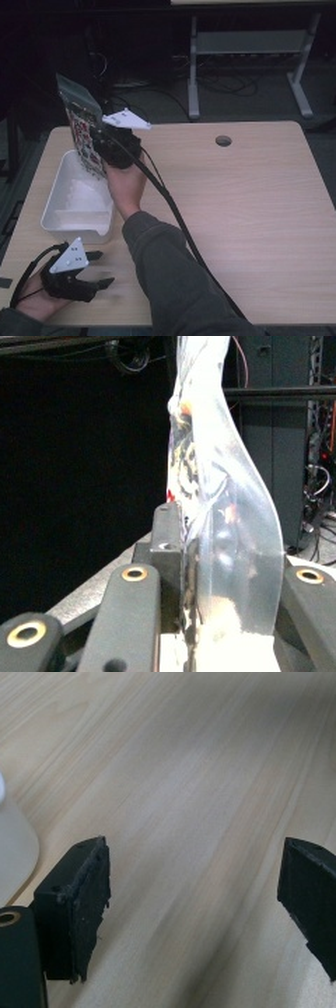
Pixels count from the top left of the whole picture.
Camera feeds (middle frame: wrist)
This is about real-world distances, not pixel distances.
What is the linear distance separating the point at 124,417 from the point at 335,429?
3.545 feet

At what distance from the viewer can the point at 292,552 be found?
1.35m

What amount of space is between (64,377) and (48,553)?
549 millimetres

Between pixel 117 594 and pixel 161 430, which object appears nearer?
pixel 117 594

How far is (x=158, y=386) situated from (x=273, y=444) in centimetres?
50.6

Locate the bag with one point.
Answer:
(227, 518)

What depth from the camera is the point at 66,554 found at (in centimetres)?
103.6

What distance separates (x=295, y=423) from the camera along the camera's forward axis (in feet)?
3.56

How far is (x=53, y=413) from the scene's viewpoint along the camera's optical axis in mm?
907

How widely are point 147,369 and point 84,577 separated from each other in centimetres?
81.3

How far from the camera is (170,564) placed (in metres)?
0.08

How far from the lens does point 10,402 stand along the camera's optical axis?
80.9 cm

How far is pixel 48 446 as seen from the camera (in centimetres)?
91.4

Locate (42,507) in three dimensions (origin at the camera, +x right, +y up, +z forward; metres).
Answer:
(-0.383, -0.011, 0.937)

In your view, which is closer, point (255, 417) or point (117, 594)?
point (117, 594)

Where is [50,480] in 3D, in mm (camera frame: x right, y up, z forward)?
(-359, 71, 942)

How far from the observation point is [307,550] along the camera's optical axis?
1.41 meters

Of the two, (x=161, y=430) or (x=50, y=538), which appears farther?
(x=161, y=430)
